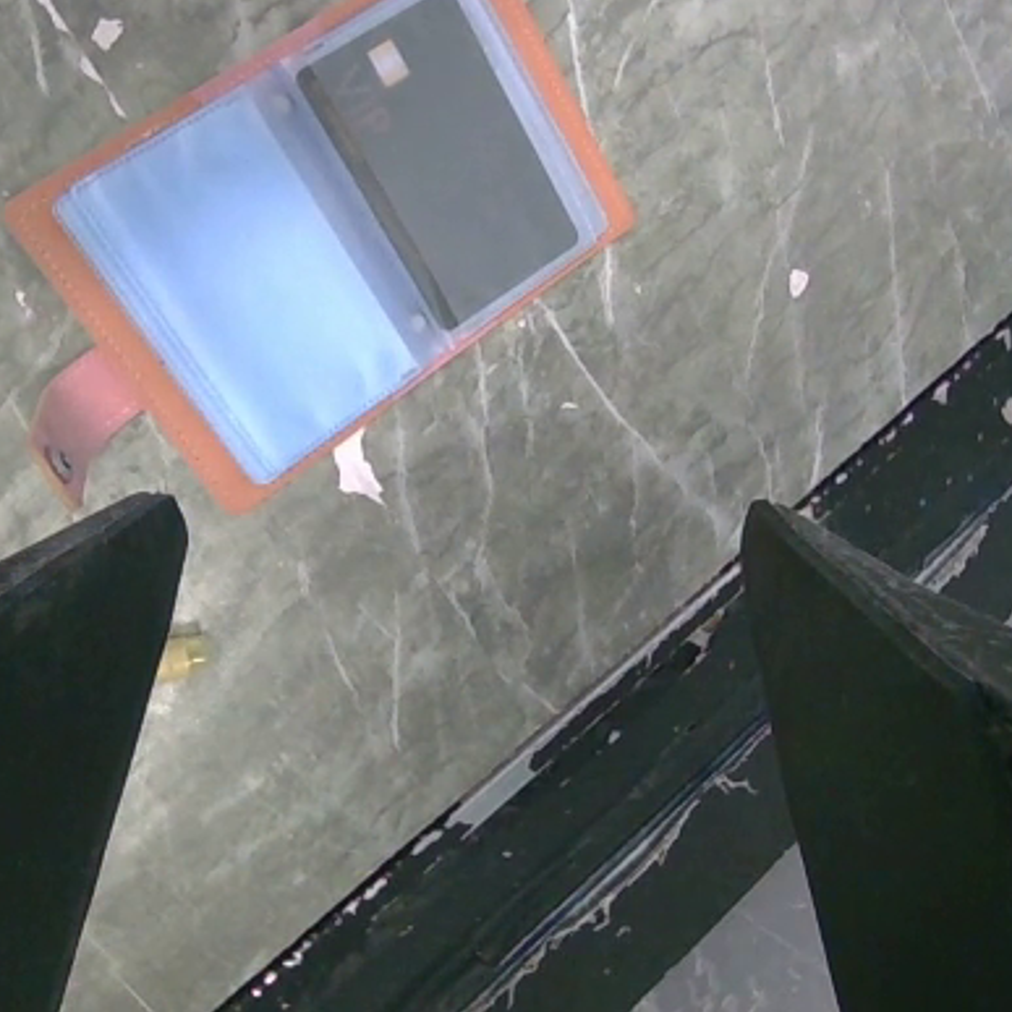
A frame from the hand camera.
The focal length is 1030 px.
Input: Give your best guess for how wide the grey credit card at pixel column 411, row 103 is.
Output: ~5.2 centimetres
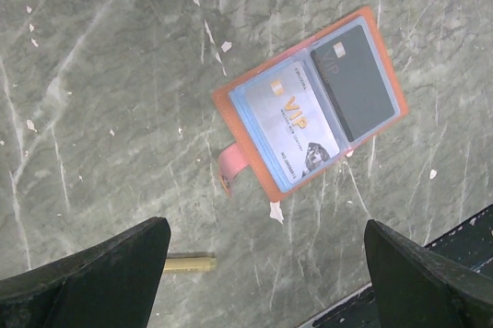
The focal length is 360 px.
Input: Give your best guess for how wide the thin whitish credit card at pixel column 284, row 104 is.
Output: ~5.4 centimetres
